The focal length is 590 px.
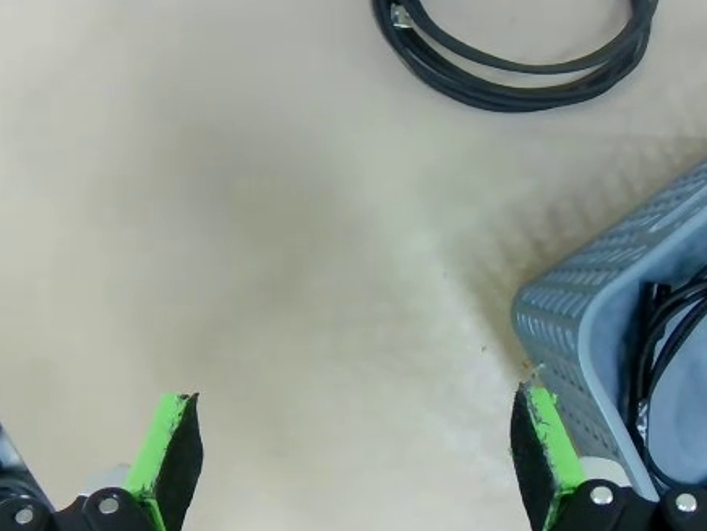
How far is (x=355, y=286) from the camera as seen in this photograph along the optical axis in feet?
1.026

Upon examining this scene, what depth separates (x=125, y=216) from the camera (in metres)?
0.310

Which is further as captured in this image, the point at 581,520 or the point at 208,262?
the point at 208,262

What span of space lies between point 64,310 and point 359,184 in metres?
0.185

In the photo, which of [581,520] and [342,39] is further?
[342,39]

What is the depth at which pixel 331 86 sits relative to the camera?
0.309m

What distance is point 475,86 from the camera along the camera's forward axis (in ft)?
0.991

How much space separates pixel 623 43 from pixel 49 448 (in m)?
0.416

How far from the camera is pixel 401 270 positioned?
0.313m

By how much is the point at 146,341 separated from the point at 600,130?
285 millimetres

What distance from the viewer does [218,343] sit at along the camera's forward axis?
313 millimetres

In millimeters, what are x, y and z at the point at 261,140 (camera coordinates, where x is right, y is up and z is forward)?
(-50, 67, 310)

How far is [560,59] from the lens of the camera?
31.0 centimetres

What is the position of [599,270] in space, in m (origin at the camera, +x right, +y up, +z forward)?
(0.101, -0.003, 0.227)

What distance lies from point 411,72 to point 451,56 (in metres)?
0.025

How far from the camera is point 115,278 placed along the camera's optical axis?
0.311 metres

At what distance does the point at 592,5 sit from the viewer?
12.18 inches

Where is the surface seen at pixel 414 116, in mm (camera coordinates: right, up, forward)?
(33, 81, 310)

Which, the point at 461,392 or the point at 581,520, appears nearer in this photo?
the point at 581,520

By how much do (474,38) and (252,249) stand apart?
0.171 meters

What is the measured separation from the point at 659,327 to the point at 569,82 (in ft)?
0.487
